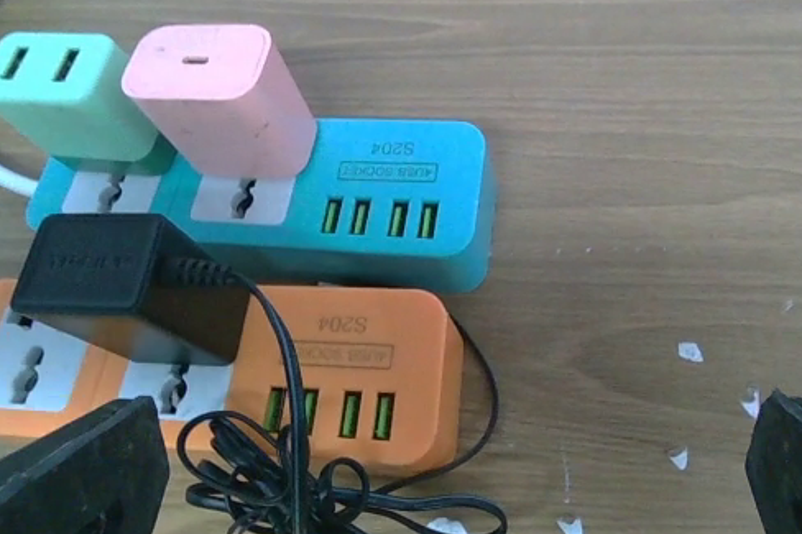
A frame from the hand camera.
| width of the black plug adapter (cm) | 5.6 |
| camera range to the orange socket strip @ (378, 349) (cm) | 18.0 |
